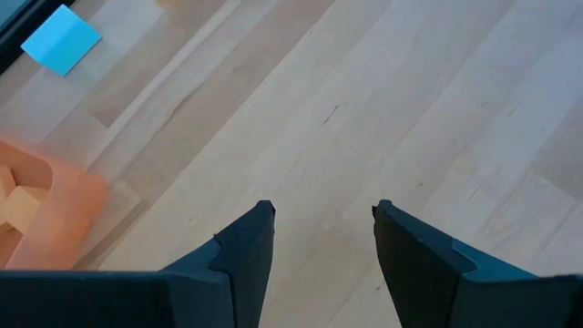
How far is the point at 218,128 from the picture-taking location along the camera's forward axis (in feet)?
0.95

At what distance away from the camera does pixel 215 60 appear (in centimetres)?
30.4

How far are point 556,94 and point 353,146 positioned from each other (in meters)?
0.19

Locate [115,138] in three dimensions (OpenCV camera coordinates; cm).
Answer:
(-18.2, -3.0, 29.7)

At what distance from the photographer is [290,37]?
0.986 ft

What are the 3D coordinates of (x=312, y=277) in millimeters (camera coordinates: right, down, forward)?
(16, 95, 255)

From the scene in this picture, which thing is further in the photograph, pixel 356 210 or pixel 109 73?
pixel 109 73

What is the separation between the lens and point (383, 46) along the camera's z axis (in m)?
0.29

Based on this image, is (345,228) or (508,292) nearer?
(508,292)

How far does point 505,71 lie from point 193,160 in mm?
307

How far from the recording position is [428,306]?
0.222ft

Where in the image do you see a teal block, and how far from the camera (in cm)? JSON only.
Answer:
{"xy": [60, 40], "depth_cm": 29.2}

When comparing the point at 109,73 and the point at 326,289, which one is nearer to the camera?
the point at 326,289

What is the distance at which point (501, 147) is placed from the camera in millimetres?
261

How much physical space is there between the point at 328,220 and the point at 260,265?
0.18 m

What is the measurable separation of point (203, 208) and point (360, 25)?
237 mm

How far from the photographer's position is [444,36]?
28.6 cm

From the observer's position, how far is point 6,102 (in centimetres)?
31.6
